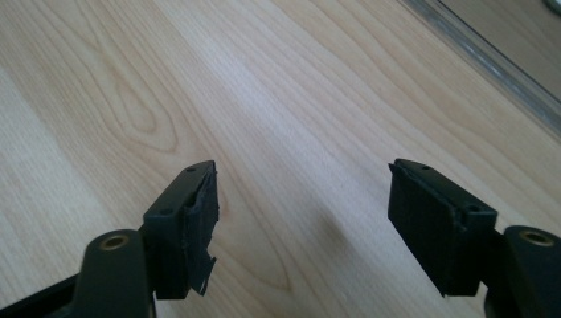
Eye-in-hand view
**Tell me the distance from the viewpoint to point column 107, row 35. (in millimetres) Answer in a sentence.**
The depth of point column 107, row 35 is 144 millimetres.

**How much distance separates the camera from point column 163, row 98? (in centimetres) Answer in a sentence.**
The distance from the camera to point column 163, row 98 is 13.6 centimetres.

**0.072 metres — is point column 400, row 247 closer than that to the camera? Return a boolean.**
False

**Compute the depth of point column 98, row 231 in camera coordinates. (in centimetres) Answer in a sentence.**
The camera is separated from point column 98, row 231 by 11.3 centimetres.

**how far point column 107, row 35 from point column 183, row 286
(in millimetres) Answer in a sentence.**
The distance from point column 107, row 35 to point column 183, row 286 is 136 millimetres.

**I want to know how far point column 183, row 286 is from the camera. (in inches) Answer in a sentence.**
In camera coordinates, point column 183, row 286 has a depth of 2.7 inches.

